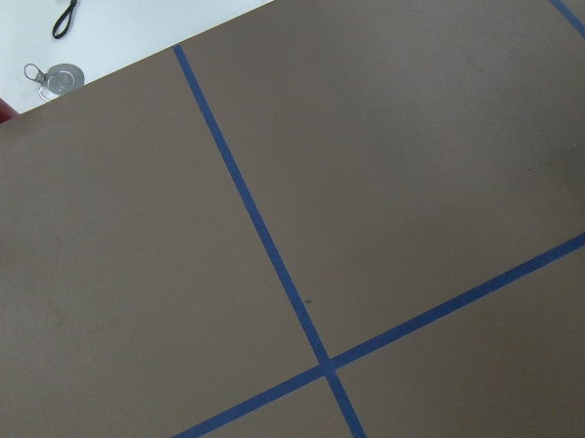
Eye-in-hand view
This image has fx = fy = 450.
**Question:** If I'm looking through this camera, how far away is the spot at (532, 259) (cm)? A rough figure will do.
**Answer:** 42 cm

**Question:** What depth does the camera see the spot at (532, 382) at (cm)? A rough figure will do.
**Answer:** 38 cm

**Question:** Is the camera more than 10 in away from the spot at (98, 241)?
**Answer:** yes

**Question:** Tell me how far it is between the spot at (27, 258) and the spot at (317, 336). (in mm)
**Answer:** 308 mm

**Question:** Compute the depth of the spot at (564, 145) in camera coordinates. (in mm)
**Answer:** 451 mm

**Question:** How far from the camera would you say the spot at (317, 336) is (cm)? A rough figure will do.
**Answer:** 41 cm

